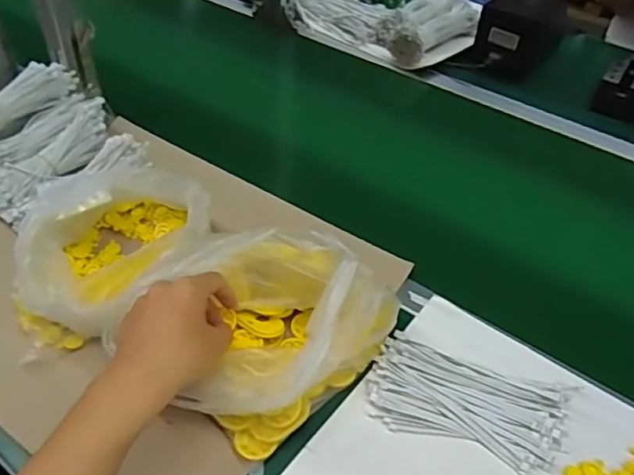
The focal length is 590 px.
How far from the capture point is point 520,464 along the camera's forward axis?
48.9 cm

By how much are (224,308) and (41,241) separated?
0.620 feet

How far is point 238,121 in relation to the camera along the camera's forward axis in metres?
1.747

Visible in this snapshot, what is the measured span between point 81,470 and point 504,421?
34.1cm

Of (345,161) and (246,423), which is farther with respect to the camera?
(345,161)

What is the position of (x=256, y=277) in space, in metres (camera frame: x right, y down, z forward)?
(-0.059, 0.039, 0.575)

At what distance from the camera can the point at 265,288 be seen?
1.891 ft

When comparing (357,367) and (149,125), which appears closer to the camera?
(357,367)

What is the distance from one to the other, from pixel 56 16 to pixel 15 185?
0.756 ft

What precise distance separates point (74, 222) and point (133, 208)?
0.334 ft

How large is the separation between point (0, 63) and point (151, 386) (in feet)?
1.922

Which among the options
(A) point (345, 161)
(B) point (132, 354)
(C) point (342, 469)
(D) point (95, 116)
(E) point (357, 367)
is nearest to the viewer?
(B) point (132, 354)

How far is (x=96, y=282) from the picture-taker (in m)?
0.547

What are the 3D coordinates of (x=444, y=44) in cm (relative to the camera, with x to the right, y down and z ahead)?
(22.3, -33.9, 102.1)

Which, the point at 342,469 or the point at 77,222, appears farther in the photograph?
the point at 77,222

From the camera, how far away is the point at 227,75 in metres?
1.692

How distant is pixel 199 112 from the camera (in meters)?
1.746

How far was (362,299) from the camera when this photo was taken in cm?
49.3

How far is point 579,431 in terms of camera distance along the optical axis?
51.6 cm

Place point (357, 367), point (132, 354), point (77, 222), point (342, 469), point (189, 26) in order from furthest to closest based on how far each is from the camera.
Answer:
1. point (189, 26)
2. point (77, 222)
3. point (357, 367)
4. point (342, 469)
5. point (132, 354)

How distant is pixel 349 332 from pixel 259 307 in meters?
0.117

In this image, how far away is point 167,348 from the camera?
440 millimetres

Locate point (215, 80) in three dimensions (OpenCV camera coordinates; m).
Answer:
(-0.297, -0.460, 1.707)
